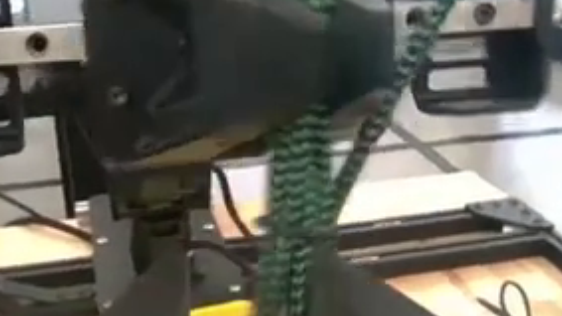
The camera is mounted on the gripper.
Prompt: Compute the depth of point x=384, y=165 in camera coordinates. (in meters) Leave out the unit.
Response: 2.982

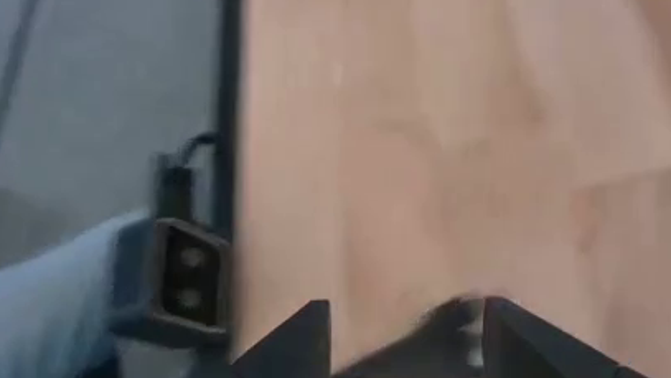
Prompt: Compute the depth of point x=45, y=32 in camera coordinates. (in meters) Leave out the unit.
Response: 2.327

